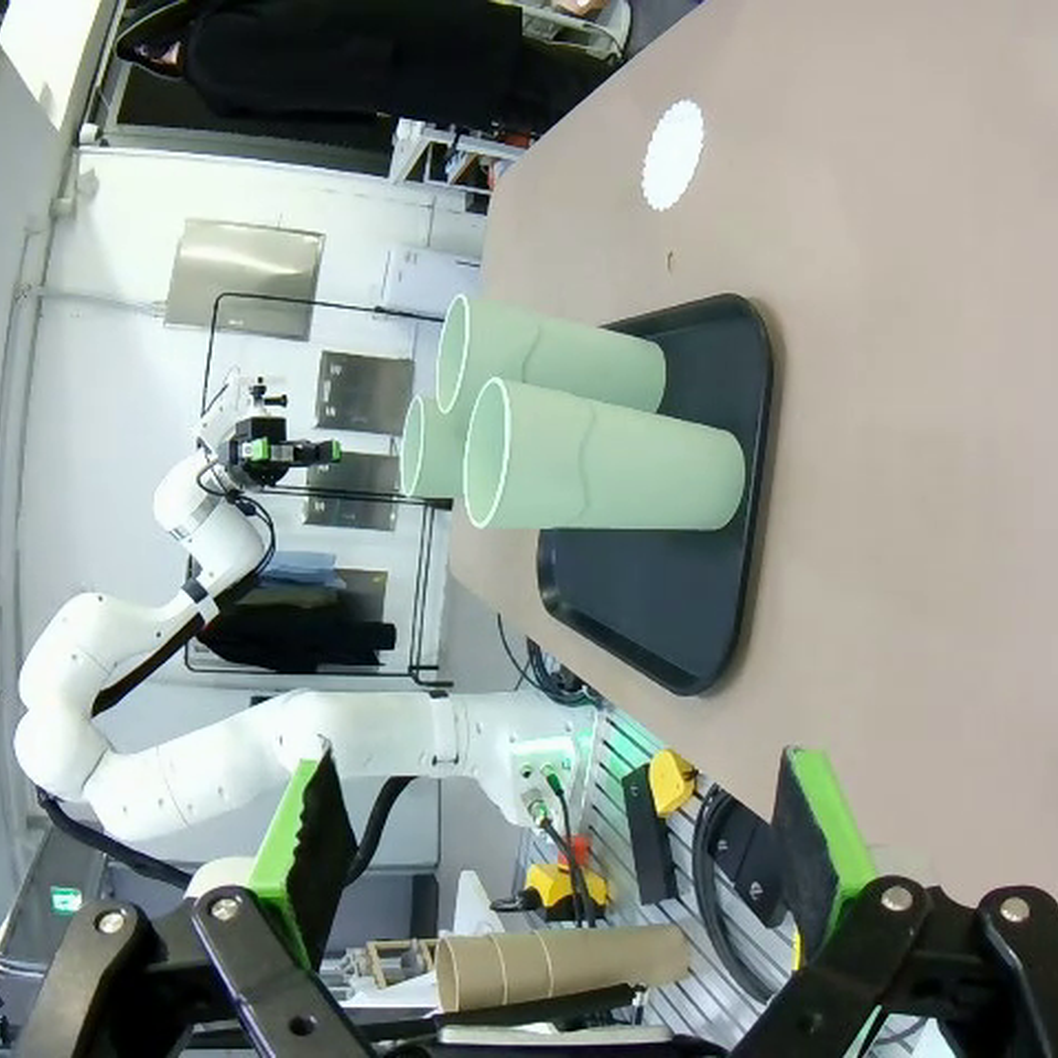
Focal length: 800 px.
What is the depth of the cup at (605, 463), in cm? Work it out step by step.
True size ≈ 7.1 cm
Edge pixels: (605, 404), (605, 527)
Apparent size = 527 − 404 = 123 px
Depth = focal length × true size ÷ apparent size = 800 × 7.1 ÷ 123 = 46.2 cm
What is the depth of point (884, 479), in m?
0.374
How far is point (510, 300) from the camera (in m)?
0.969
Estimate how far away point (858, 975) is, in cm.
7.8
